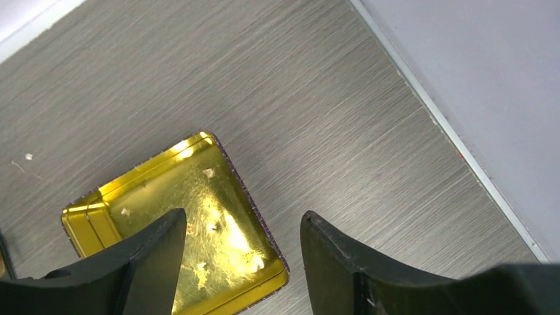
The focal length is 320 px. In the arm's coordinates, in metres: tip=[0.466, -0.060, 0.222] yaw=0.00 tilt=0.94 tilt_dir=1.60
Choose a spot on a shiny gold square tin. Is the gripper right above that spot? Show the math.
Shiny gold square tin: pixel (234, 269)
Where the gripper would land: (248, 208)
Offset right in the image ≈ -0.013 m
Offset up in the image ≈ -0.055 m
Image right, in the arm's axes = (cos(yaw), sin(yaw)) = (cos(0.00), sin(0.00)) = (1.000, 0.000)
Image up, in the arm's axes = (-sin(yaw), cos(yaw)) = (0.000, 1.000)
Move = offset right × image right + offset up × image up = -0.013 × (1.000, 0.000) + (-0.055) × (0.000, 1.000) = (-0.013, -0.055) m
Goal = tip + move = (0.466, -0.060) + (-0.013, -0.055) = (0.453, -0.115) m
Distance to move = √((-0.013)² + (-0.055)²) = 0.057 m
Lined up (within 0.02 m)? 0.057 ≥ 0.02, so no
